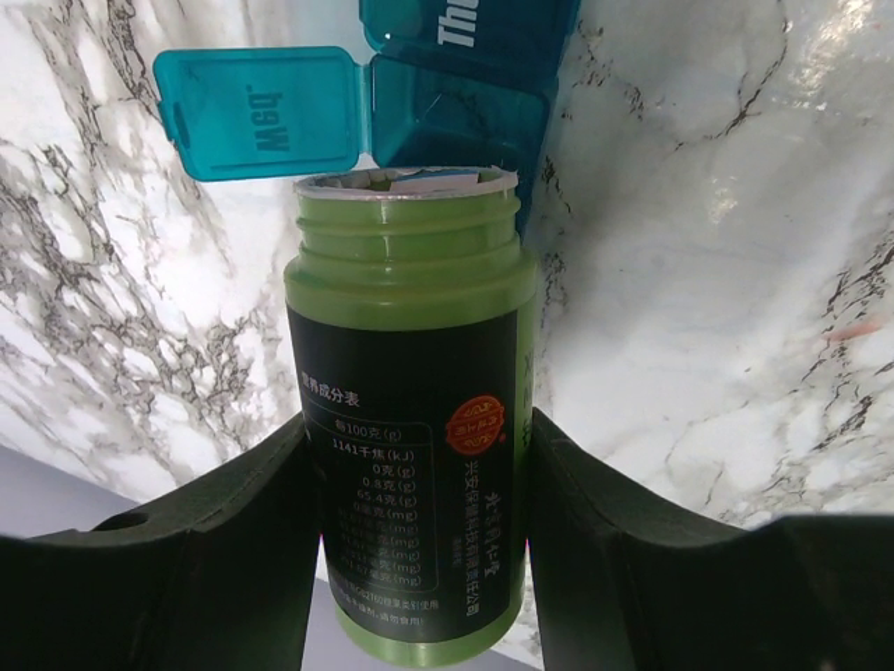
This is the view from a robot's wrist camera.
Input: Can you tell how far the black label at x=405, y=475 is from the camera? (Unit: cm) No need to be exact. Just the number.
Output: 10
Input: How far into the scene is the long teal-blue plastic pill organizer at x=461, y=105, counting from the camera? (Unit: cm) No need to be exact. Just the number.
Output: 11
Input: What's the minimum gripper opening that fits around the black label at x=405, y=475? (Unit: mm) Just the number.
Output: 38
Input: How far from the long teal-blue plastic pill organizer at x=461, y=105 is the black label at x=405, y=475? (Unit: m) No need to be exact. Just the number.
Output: 0.07
